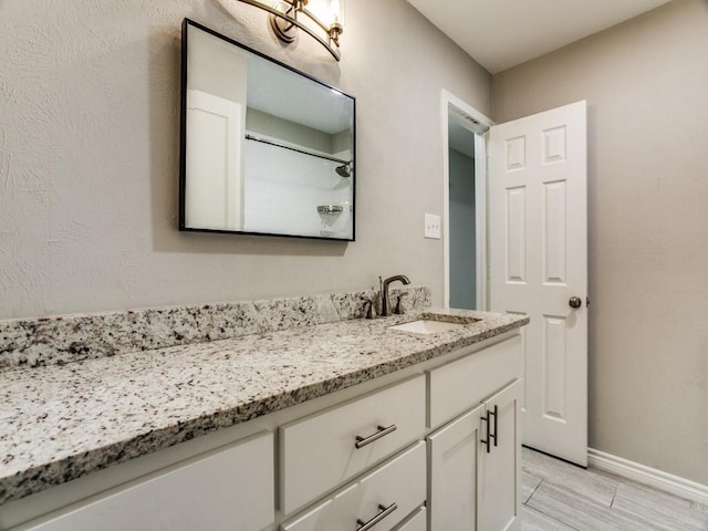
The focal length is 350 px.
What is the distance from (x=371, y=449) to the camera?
73 centimetres

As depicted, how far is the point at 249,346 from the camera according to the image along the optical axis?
88 cm

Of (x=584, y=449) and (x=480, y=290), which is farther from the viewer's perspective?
(x=480, y=290)

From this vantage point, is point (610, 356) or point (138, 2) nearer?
point (138, 2)

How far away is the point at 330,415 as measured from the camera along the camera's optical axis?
2.14 ft

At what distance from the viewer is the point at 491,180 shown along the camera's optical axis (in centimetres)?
224

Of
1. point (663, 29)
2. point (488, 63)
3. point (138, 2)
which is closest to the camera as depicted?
point (138, 2)

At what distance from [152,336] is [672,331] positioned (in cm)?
223

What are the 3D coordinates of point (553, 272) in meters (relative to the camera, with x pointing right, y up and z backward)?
(1.14, -0.04, -1.97)

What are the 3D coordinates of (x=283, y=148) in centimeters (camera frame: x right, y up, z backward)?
(-24, 39, -116)

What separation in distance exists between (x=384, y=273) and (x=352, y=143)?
57 centimetres

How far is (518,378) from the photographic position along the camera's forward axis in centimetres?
133

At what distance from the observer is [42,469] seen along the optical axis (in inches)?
14.3

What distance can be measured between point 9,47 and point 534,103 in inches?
94.9

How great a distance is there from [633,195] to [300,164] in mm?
1760

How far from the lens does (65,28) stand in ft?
2.59

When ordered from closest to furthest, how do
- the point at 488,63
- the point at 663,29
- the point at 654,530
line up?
the point at 654,530 < the point at 663,29 < the point at 488,63

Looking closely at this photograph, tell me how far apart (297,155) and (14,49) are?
70 cm

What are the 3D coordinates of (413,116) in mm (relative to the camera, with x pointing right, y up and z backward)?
(294, 739, -1716)

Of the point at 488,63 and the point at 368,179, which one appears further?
the point at 488,63

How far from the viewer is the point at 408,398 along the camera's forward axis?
0.82 meters

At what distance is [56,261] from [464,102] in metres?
2.09

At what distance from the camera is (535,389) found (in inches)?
79.9
